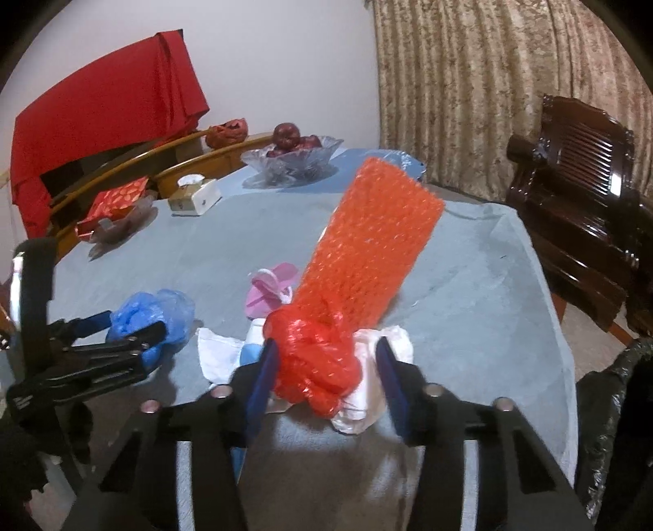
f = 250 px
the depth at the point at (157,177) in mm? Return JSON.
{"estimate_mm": 926}

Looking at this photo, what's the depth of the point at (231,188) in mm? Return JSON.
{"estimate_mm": 638}

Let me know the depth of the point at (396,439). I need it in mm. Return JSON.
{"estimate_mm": 131}

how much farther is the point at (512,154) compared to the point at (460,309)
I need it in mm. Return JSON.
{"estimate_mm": 564}

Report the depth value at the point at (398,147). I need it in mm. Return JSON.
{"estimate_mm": 2101}

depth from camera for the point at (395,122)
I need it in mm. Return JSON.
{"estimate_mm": 1977}

